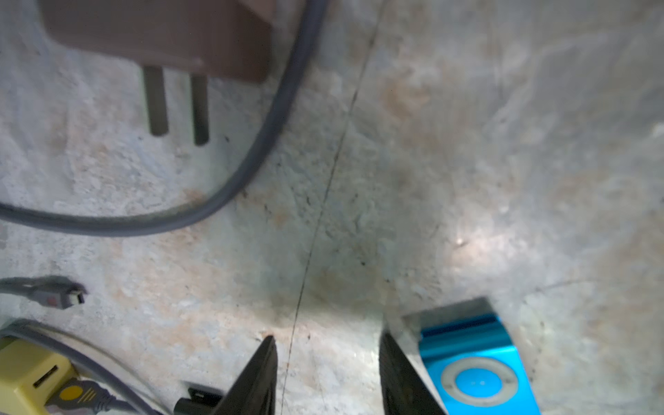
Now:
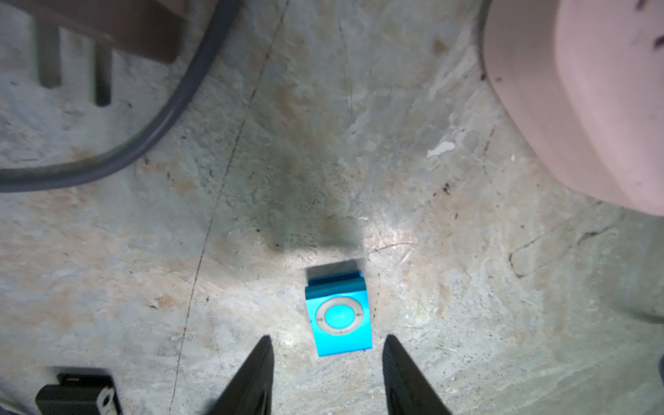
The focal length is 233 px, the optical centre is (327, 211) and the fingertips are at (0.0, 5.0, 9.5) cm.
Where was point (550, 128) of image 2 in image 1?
out of view
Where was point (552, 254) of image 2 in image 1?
out of view
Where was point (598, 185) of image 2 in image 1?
out of view
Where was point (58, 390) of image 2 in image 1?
[189, 405]
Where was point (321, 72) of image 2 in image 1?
[449, 42]
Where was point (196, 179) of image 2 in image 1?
[293, 209]
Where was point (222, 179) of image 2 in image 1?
[320, 206]
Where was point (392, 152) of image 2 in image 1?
[575, 140]
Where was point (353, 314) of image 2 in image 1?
[500, 381]
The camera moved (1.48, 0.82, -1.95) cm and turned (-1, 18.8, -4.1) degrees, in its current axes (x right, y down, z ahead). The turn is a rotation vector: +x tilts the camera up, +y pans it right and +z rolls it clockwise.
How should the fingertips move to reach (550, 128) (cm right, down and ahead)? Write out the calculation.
Match in image 1: out of view, so can't triangulate
Estimated depth ≈ 7.5 cm
Right of the camera ≈ 7.2 cm
Down from the camera ≈ -2.5 cm
Offset = (right, down, depth) − fingertips = (7.2, -2.5, 7.5) − (0.0, 5.0, 9.5) = (7.2, -7.5, -2.0) cm
If I closed now, would that point be between the fingertips? no
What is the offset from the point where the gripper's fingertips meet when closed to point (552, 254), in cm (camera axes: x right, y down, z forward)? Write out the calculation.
Match in image 1: out of view, so can't triangulate
Estimated depth ≈ 11.9 cm
Right of the camera ≈ 11.5 cm
Down from the camera ≈ 2.0 cm
Offset = (right, down, depth) − fingertips = (11.5, 2.0, 11.9) − (0.0, 5.0, 9.5) = (11.5, -3.0, 2.4) cm
If I closed now, would that point be between the fingertips? no
